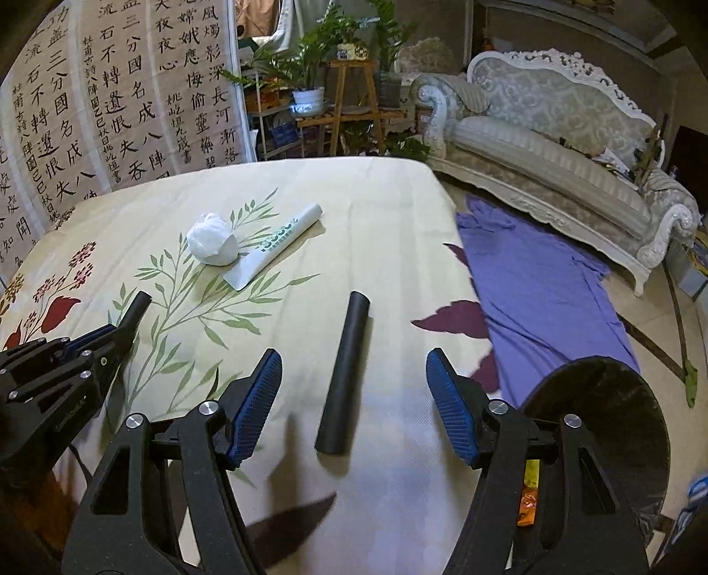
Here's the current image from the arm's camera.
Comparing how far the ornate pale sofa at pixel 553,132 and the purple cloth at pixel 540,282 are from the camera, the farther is the ornate pale sofa.
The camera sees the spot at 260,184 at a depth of 29 cm.
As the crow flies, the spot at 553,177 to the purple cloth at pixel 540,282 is 58 cm.
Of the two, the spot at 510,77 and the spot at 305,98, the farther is the spot at 510,77.
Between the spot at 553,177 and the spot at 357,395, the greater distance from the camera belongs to the spot at 553,177.
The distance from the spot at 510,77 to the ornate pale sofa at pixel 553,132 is 52 cm.
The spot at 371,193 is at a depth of 26 cm.
